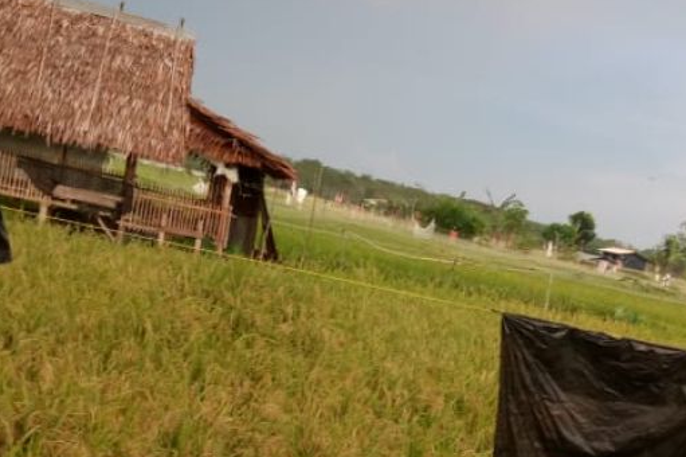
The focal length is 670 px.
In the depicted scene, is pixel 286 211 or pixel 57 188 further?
pixel 286 211

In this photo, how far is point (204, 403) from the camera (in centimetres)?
423

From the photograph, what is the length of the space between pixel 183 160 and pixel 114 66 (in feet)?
6.70

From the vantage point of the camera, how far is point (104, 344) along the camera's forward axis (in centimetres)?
531

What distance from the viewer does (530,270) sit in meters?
18.2

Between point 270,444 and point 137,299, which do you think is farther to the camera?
point 137,299

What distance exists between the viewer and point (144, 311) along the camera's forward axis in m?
6.17

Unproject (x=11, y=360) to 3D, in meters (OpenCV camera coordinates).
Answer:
(-2.03, 0.87, 4.54)

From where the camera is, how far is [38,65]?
12805mm

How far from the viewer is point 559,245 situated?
49197 mm

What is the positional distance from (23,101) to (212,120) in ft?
9.53

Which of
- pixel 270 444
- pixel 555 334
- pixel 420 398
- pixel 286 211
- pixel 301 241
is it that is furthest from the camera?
pixel 286 211

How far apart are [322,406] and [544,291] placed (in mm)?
12218

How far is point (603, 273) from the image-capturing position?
27995 mm

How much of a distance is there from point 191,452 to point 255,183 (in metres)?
10.3

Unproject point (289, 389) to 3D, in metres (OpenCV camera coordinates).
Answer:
(-0.38, 1.20, 4.96)

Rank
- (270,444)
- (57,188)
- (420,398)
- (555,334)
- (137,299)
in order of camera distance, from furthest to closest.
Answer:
(57,188) > (137,299) > (420,398) > (270,444) > (555,334)

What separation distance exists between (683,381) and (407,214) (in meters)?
37.8

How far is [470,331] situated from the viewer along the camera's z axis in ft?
27.7

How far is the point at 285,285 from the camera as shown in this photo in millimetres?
8231

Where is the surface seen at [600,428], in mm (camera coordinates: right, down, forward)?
(1175, 905, 2831)

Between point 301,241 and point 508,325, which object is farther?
point 301,241

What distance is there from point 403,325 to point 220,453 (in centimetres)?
428
